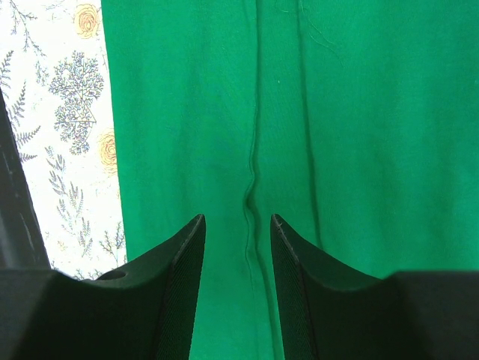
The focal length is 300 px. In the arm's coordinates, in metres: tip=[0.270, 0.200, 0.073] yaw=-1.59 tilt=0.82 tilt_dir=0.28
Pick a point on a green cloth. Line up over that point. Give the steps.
Green cloth: pixel (325, 114)
Going straight down, the gripper lands at: (262, 203)
Offset right in the picture: about 0.039 m
Offset up in the picture: about 0.059 m
Picture right, in the arm's axes = (cos(yaw), sin(yaw)) = (cos(-1.59), sin(-1.59)) = (-0.019, -1.000)
Picture up, in the arm's axes = (-sin(yaw), cos(yaw)) = (1.000, -0.019)
Move = offset right * picture right + offset up * picture up = 0.039 * (-0.019, -1.000) + 0.059 * (1.000, -0.019) = (0.058, -0.040) m
New position = tip + move = (0.270, 0.200) + (0.058, -0.040) = (0.328, 0.160) m
Distance to move = sqrt(0.058^2 + (-0.040)^2) = 0.070 m
Lined up to begin with (within 0.02 m)? 0.070 >= 0.02, so no
